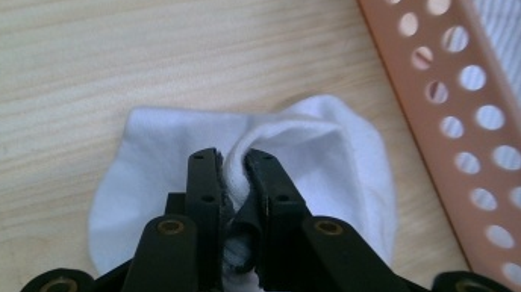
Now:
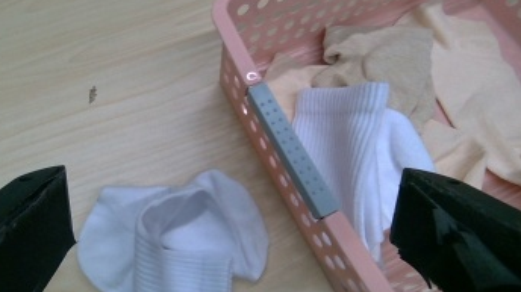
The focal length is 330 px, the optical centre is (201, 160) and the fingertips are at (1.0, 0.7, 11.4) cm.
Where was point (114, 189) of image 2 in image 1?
[150, 113]
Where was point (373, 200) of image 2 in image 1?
out of view
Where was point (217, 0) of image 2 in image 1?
out of view
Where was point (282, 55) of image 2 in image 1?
out of view
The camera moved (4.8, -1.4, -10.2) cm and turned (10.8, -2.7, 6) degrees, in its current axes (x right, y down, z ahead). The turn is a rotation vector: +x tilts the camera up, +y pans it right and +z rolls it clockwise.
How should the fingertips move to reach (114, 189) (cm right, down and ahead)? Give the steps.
Same point in image 1: (150, 113)
Lens distortion: small
Corrected for the turn = (150, 113) rotated by (-10.8, 2.7, -6) degrees = (165, 180)
Parallax in x = 165 - 114 = 51 px
Pixels from centre = 165 - 201 = -36 px
Depth = (focal length * move right - pixels from centre * move ahead) / parallax = (330 * 4.8 - (-36) * (-10.2)) / 51 = (1584 - 367.2) / 51 = 1216.8 / 51 = 23.9 cm
Right of the camera = (x - centre x) * depth / focal length = (114 - 201) * 23.9 / 330 = -6.3 cm
Down from the camera = (y - centre y) * depth / focal length = (189 - 160) * 23.9 / 330 = 2.1 cm
Offset = (right, down, depth) - fingertips = (-6.3, 2.1, 23.9) - (1.0, 0.7, 11.4) = (-7.3, 1.4, 12.5) cm
Between the fingers? no
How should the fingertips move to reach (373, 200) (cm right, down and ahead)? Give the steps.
Same point in image 1: out of view, so can't triangulate
Estimated depth: about 20.1 cm
Right of the camera = (x - centre x) * depth / focal length = (373 - 201) * 20.1 / 330 = 10.5 cm
Down from the camera = (y - centre y) * depth / focal length = (200 - 160) * 20.1 / 330 = 2.4 cm
Offset = (right, down, depth) - fingertips = (10.5, 2.4, 20.1) - (1.0, 0.7, 11.4) = (9.5, 1.7, 8.7) cm
Between the fingers? no
